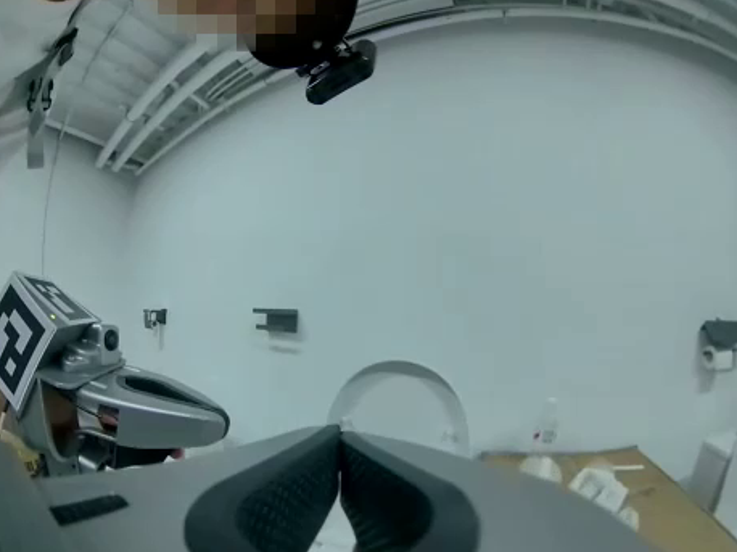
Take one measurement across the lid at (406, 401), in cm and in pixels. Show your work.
True size: about 29.8 cm
Edge pixels: (341, 387), (464, 414)
Size in the image = sqrt((464 - 341)^2 + (414 - 387)^2) = 126 px
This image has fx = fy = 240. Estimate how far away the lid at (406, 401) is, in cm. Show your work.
Depth = focal length * true size / size in the image = 240 * 29.8 / 126 = 56.8 cm
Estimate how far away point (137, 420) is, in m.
0.114
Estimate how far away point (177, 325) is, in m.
1.374
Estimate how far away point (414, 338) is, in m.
0.771
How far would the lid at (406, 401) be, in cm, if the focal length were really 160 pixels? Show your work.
Depth = focal length * true size / size in the image = 160 * 29.8 / 126 = 37.8 cm
